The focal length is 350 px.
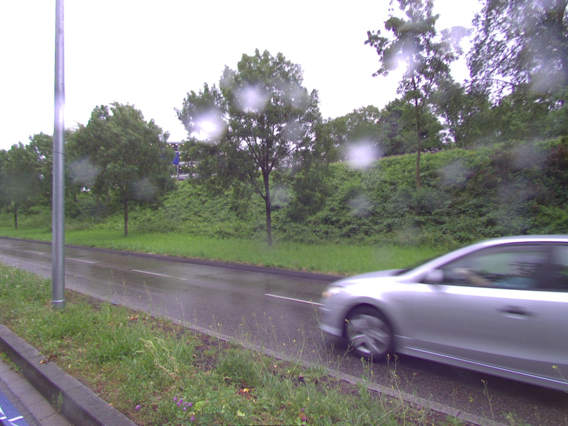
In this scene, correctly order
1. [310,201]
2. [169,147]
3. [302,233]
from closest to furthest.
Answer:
[310,201] → [302,233] → [169,147]

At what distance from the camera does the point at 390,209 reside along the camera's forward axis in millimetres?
20106

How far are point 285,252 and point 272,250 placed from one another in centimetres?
205

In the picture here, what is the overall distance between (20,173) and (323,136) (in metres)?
32.1

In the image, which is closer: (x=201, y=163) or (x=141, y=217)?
(x=201, y=163)

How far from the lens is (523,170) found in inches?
725

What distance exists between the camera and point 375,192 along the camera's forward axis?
22153 millimetres

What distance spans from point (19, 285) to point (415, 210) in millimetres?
17955

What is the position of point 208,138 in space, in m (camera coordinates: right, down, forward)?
(-3.03, -2.87, 14.00)

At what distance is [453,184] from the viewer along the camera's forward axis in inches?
785

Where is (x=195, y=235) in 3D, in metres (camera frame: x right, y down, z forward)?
(-6.11, 1.50, 24.23)

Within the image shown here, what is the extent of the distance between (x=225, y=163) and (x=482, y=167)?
1510 cm

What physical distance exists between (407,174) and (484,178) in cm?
463

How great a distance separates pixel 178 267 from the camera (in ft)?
51.6

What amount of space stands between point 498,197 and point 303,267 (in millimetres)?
11395

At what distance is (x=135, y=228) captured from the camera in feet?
107

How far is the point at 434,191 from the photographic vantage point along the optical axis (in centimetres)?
2067

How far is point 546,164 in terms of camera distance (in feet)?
58.0

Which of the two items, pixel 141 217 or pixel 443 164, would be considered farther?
pixel 141 217

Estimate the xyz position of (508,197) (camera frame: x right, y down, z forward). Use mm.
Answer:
(10366, -699, 16923)

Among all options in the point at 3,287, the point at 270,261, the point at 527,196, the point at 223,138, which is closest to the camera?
the point at 3,287

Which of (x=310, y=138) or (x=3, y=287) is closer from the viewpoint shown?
(x=3, y=287)

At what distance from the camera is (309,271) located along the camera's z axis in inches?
441
